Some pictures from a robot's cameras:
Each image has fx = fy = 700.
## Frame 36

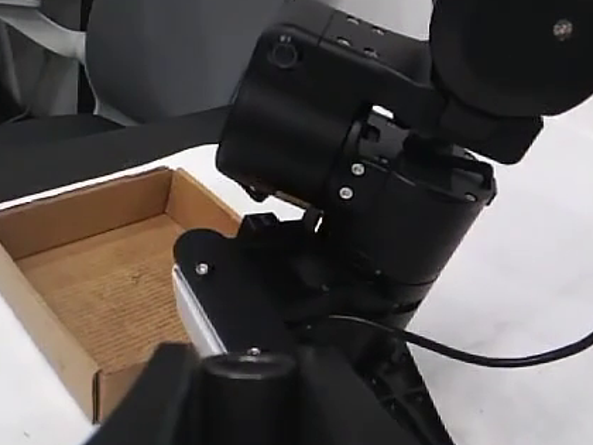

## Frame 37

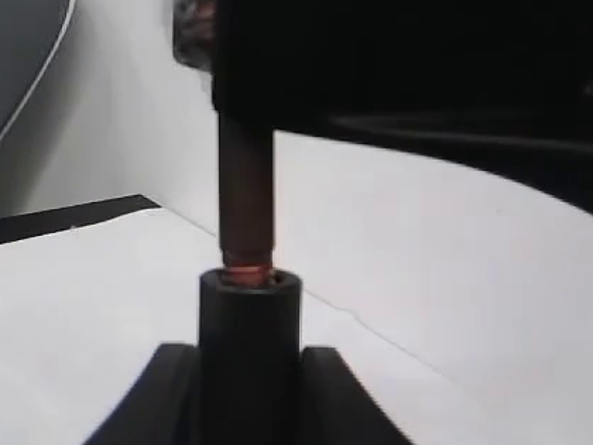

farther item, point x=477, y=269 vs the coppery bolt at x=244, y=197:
Point x=477, y=269.
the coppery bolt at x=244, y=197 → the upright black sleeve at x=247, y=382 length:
2.9 cm.
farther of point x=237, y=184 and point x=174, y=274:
Point x=174, y=274.
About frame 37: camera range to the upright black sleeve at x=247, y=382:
10.9 cm.
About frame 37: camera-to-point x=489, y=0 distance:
10.4 cm.
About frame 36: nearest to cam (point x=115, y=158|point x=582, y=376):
Point x=582, y=376.
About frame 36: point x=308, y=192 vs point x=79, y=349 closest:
Point x=308, y=192.
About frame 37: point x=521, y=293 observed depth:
70.5 cm.
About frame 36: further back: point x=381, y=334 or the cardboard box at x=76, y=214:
The cardboard box at x=76, y=214.
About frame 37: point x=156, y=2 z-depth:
84.3 cm.
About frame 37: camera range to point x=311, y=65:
10.1 cm.
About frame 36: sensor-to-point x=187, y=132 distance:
65.8 cm.
